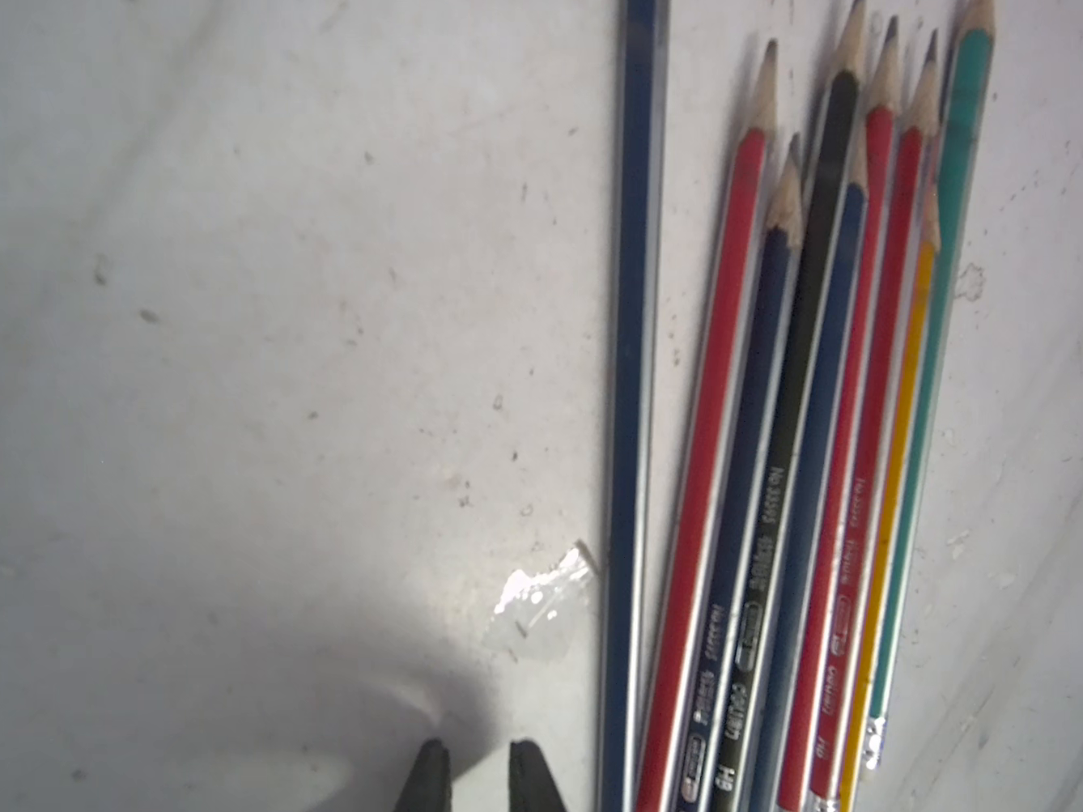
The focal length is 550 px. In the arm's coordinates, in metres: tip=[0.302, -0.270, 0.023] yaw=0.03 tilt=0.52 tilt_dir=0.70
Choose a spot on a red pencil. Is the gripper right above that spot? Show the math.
Red pencil: pixel (740, 222)
Where the gripper would land: (488, 772)
Gap right in the picture ≈ 0.052 m
Gap up in the picture ≈ 0.090 m
Picture right, in the arm's axes = (cos(yaw), sin(yaw)) = (cos(0.03), sin(0.03)) = (1.000, 0.030)
Picture up, in the arm's axes = (-sin(yaw), cos(yaw)) = (-0.030, 1.000)
Move = gap right · picture right + gap up · picture up = 0.052 · (1.000, 0.030) + 0.090 · (-0.030, 1.000) = (0.049, 0.092) m
Goal = tip + move = (0.302, -0.270) + (0.049, 0.092) = (0.351, -0.178) m
Distance to move = √(0.049² + 0.092²) = 0.104 m
Lined up (within 0.02 m)? 0.104 ≥ 0.02, so no
